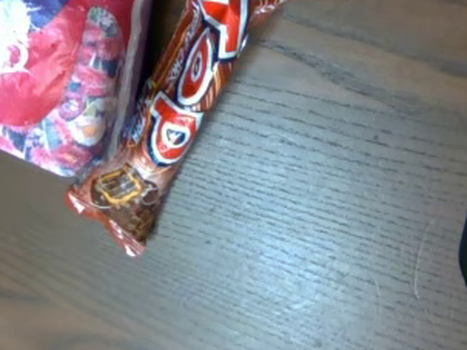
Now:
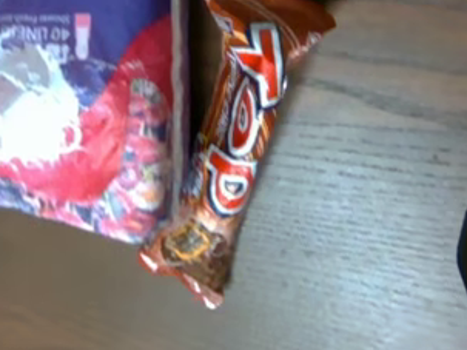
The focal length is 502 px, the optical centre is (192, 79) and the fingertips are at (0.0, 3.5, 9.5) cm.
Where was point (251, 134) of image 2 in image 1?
[203, 84]
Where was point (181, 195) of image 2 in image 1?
[120, 137]
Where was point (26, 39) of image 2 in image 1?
out of view
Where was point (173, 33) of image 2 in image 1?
out of view
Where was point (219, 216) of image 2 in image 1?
[155, 164]
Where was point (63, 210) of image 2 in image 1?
out of view
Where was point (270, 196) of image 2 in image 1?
[208, 153]
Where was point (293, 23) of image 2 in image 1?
out of view
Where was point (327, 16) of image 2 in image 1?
out of view
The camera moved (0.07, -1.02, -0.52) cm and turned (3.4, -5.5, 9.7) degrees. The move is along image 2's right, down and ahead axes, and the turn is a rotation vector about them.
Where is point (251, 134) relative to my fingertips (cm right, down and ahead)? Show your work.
Match in image 1: (203, 84)
Lens distortion: small
Corrected for the turn = (203, 84) rotated by (-3.4, 5.5, -9.7) degrees = (255, 108)
Parallax in y = 108 − 134 = -26 px
Pixels from centre = 108 − 79 = 29 px
Depth = (focal length × move down − pixels from centre × move ahead) / parallax = (502 × (-1.02) − 29 × (-0.52)) / (-26) = (-512.04 − (-15.08)) / (-26) = -496.96 / (-26) = 19.1 cm
Right of the camera = (x − centre x) × depth / focal length = (251 − 192) × 19.1 / 502 = 2.2 cm
Down from the camera = (y − centre y) × depth / focal length = (134 − 79) × 19.1 / 502 = 2.1 cm
Offset = (right, down, depth) − fingertips = (2.2, 2.1, 19.1) − (0.0, 3.5, 9.5) = (2.2, -1.4, 9.6) cm
Between the fingers? no
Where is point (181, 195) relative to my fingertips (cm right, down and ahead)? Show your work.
Match in image 1: (120, 137)
Lens distortion: small
Corrected for the turn = (120, 137) rotated by (-3.4, 5.5, -9.7) degrees = (181, 174)
Parallax in y = 174 − 195 = -21 px
Pixels from centre = 174 − 79 = 95 px
Depth = (focal length × move down − pixels from centre × move ahead) / parallax = (502 × (-1.02) − 95 × (-0.52)) / (-21) = (-512.04 − (-49.4)) / (-21) = -462.64 / (-21) = 22.0 cm
Right of the camera = (x − centre x) × depth / focal length = (181 − 192) × 22.0 / 502 = -0.5 cm
Down from the camera = (y − centre y) × depth / focal length = (195 − 79) × 22.0 / 502 = 5.1 cm
Offset = (right, down, depth) − fingertips = (-0.5, 5.1, 22.0) − (0.0, 3.5, 9.5) = (-0.5, 1.6, 12.5) cm
Between the fingers? no
